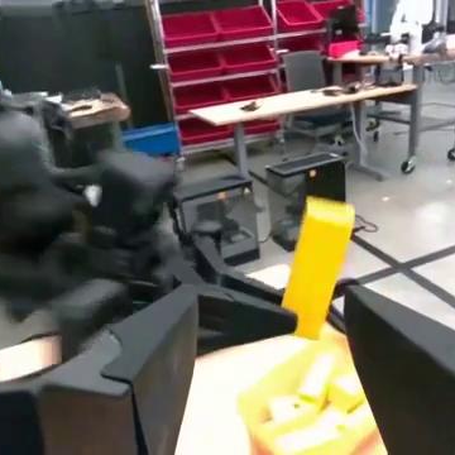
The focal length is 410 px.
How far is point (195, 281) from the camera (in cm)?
22.9
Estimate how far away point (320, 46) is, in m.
4.603
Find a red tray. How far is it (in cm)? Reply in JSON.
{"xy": [243, 23], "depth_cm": 422.2}
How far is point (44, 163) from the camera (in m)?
0.245
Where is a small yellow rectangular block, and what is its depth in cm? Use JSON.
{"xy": [344, 393], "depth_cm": 50.5}
